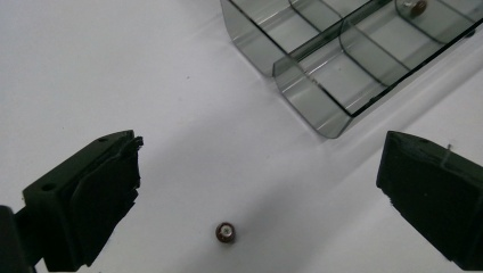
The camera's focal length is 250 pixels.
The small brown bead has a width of 0.5 inches.
